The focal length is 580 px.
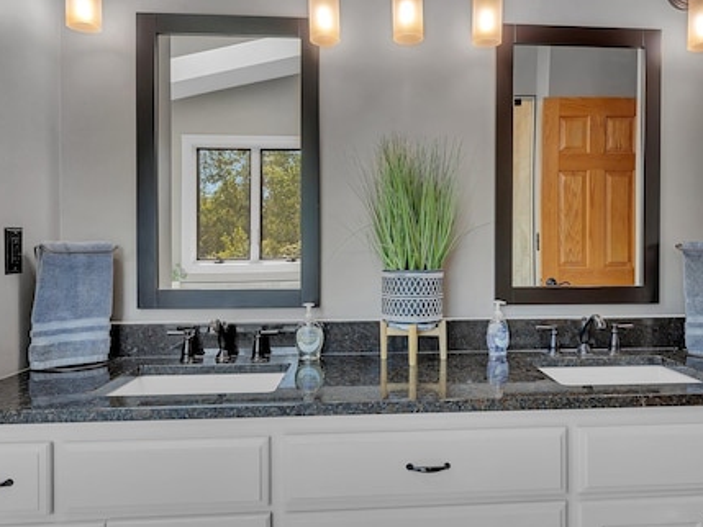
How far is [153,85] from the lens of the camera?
190 centimetres

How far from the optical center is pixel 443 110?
1892mm

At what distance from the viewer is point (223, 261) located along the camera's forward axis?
2.32m

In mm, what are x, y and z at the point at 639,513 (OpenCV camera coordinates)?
(674, 582, 1333)

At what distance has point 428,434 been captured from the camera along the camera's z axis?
133 cm

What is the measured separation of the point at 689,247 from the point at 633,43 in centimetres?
72

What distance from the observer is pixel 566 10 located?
188 cm

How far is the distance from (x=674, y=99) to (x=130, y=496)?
6.50ft

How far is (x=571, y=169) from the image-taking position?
1.88 metres

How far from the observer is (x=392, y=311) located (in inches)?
69.5

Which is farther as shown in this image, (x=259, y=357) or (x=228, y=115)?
(x=228, y=115)

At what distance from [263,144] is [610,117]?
1353 millimetres

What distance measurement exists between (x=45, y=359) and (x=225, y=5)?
120cm

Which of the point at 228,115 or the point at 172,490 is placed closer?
the point at 172,490

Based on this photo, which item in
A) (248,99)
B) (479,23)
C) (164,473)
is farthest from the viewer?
(248,99)

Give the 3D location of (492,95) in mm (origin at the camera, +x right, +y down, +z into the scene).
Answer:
(469, -557, 1886)

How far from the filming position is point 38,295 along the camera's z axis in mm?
1738

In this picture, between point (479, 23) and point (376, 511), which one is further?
point (479, 23)

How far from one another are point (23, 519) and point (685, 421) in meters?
1.49

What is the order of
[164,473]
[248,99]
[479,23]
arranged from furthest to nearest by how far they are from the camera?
1. [248,99]
2. [479,23]
3. [164,473]

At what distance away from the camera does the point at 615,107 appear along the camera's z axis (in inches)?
74.6

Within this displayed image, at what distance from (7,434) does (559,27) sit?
1919mm

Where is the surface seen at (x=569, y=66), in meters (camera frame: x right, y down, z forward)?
(0.73, -0.66, 1.89)
